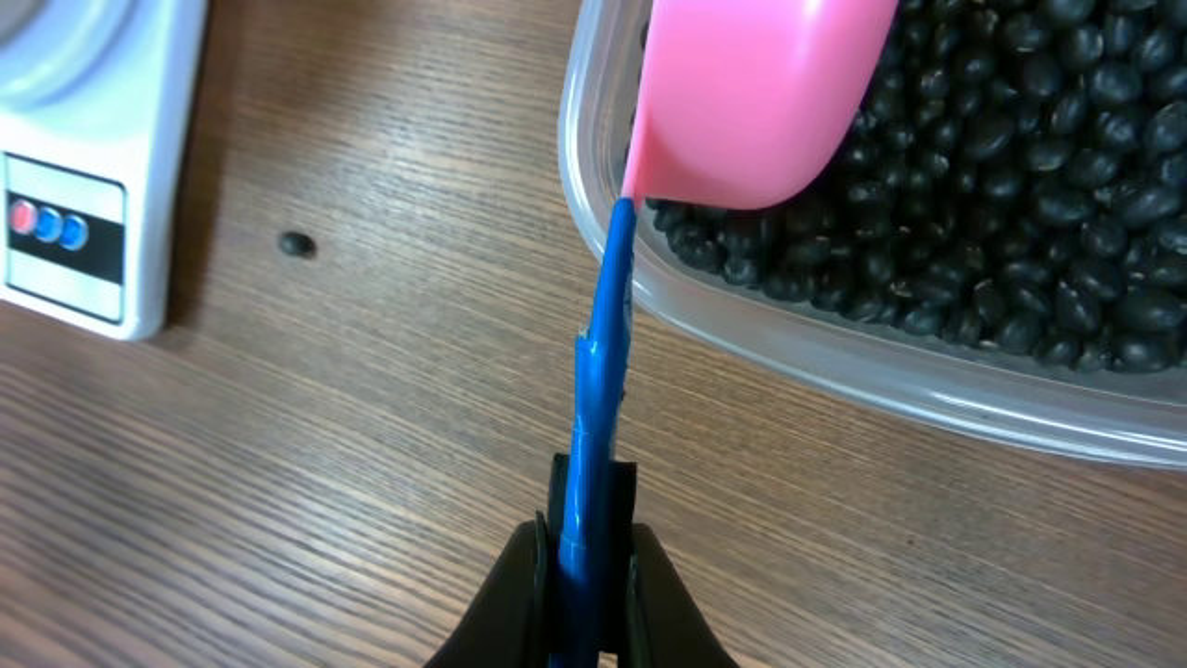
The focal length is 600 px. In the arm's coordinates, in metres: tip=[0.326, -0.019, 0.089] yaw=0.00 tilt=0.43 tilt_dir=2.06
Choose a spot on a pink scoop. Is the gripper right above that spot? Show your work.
Pink scoop: pixel (755, 64)
Where the gripper would land: (586, 554)
Error right in the image ≈ 0.025 m
Error up in the image ≈ 0.082 m
Image right, in the arm's axes = (cos(yaw), sin(yaw)) = (cos(0.00), sin(0.00)) = (1.000, 0.000)
Image up, in the arm's axes = (-sin(yaw), cos(yaw)) = (0.000, 1.000)
Move = error right · image right + error up · image up = 0.025 · (1.000, 0.000) + 0.082 · (0.000, 1.000) = (0.025, 0.082) m
Target = tip + move = (0.326, -0.019) + (0.025, 0.082) = (0.351, 0.063) m
Length of the move = √(0.025² + 0.082²) = 0.086 m
Lined up (within 0.02 m)? 0.086 ≥ 0.02, so no
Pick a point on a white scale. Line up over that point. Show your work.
White scale: pixel (97, 54)
Where the gripper would land: (586, 554)
Error right in the image ≈ -0.198 m
Error up in the image ≈ 0.125 m
Image right, in the arm's axes = (cos(yaw), sin(yaw)) = (cos(0.00), sin(0.00)) = (1.000, 0.000)
Image up, in the arm's axes = (-sin(yaw), cos(yaw)) = (0.000, 1.000)
Move = error right · image right + error up · image up = -0.198 · (1.000, 0.000) + 0.125 · (0.000, 1.000) = (-0.198, 0.125) m
Target = tip + move = (0.326, -0.019) + (-0.198, 0.125) = (0.128, 0.106) m
Length of the move = √((-0.198)² + 0.125²) = 0.234 m
Lined up before moving (within 0.02 m)? 0.234 ≥ 0.02, so no
